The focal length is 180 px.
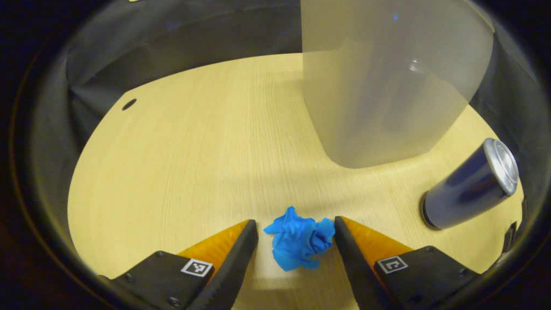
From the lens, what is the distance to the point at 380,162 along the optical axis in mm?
183

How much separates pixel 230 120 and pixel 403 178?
266 millimetres

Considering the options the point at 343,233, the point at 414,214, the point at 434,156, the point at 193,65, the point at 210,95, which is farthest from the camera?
the point at 193,65

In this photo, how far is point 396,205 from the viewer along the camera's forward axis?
0.159m

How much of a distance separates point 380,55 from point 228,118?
236mm

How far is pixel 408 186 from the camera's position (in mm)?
169

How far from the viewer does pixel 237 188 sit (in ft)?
0.631

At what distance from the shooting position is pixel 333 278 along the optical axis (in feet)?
0.395

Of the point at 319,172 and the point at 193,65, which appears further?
the point at 193,65

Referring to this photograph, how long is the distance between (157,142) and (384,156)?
338mm

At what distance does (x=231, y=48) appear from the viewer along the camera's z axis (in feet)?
1.317

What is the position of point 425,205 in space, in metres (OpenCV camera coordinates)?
(0.173, 0.071, 0.138)

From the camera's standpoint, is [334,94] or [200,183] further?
[200,183]

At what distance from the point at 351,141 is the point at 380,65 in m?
0.088

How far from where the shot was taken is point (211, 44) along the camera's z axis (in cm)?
37.9

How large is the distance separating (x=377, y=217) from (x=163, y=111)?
423 mm

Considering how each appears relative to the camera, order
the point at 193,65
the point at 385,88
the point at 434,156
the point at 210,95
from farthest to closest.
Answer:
the point at 193,65 > the point at 210,95 > the point at 434,156 > the point at 385,88

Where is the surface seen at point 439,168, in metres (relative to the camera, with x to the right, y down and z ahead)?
(0.246, 0.027, 0.176)

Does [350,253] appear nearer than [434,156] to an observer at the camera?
Yes

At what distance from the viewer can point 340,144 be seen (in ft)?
0.552

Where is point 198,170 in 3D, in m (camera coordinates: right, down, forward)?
(-0.101, 0.023, 0.210)

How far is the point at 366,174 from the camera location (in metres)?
0.187

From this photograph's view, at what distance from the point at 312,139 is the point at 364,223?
0.448 feet
